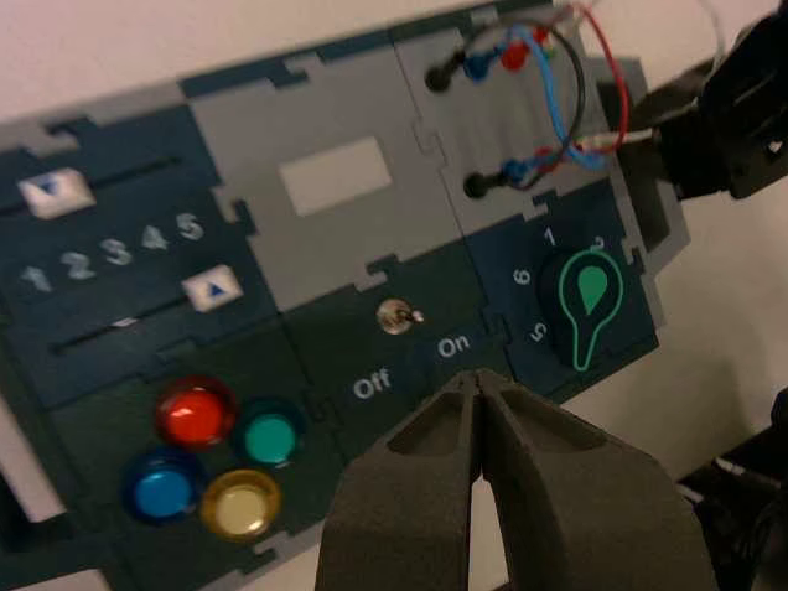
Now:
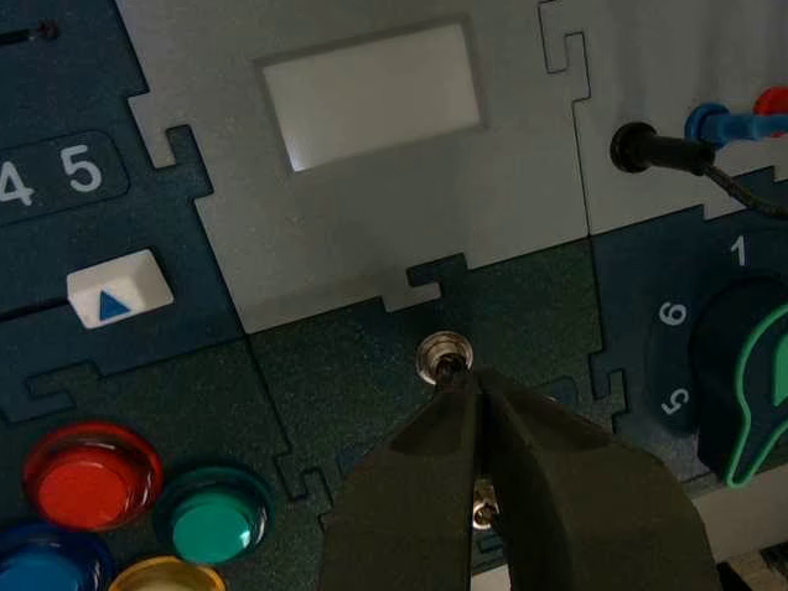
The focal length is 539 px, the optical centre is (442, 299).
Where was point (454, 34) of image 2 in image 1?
[371, 141]
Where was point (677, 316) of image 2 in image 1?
[524, 278]
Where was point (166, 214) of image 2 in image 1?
[233, 247]
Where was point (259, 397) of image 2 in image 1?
[290, 351]
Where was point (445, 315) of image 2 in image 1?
[392, 291]
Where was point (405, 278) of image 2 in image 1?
[365, 270]
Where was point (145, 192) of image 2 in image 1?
[221, 236]
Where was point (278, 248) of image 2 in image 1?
[294, 260]
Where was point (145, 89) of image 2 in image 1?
[220, 183]
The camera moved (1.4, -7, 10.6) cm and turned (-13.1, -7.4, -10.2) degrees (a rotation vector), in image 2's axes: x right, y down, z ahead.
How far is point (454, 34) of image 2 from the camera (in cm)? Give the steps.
Same point in image 1: (371, 141)
Lens distortion: small
Corrected for the turn = (371, 141) rotated by (13.1, 7.4, 10.2) degrees = (481, -8)
Shift in y = -8 - 34 = -42 px
Pixels from centre = -8 - 299 = -307 px
Depth = (focal length * move down - pixels from centre * move ahead) / shift = (539 * (-7) - (-307) * 10.6) / (-42) = (-3773 - (-3254.2)) / (-42) = -518.8 / (-42) = 12.4 cm
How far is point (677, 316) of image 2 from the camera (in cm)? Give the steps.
Same point in image 1: (524, 278)
Lens distortion: small
Corrected for the turn = (524, 278) rotated by (13.1, 7.4, 10.2) degrees = (615, 172)
Shift in y = 172 - 316 = -144 px
Pixels from centre = 172 - 299 = -127 px
Depth = (focal length * move down - pixels from centre * move ahead) / shift = (539 * (-7) - (-127) * 10.6) / (-144) = (-3773 - (-1346.2)) / (-144) = -2426.8 / (-144) = 16.9 cm
